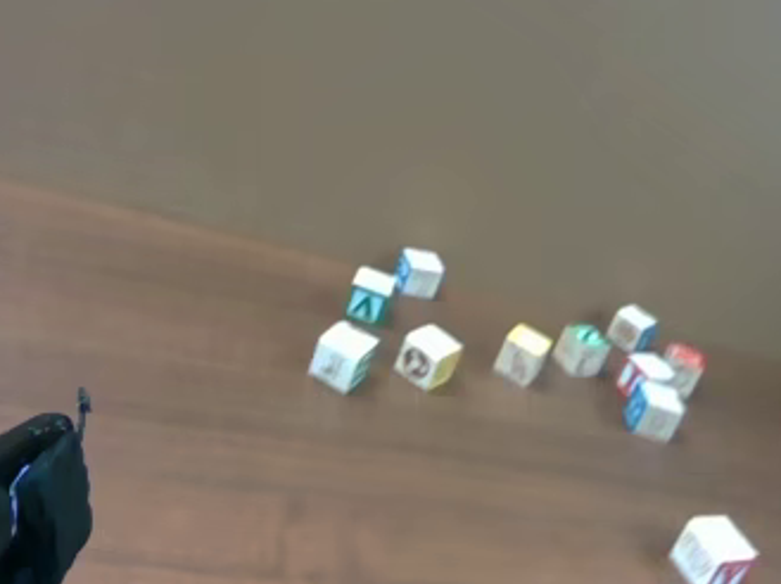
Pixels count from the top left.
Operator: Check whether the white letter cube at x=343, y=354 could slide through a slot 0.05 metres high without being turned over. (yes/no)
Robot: yes
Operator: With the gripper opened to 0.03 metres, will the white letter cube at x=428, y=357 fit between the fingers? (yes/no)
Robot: no
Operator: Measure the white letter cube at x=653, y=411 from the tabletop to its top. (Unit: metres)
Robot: 0.029 metres
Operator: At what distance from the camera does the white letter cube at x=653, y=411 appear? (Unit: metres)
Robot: 0.574 metres
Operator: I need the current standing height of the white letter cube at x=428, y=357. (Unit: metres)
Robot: 0.030 metres
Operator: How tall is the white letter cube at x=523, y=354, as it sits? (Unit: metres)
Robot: 0.029 metres
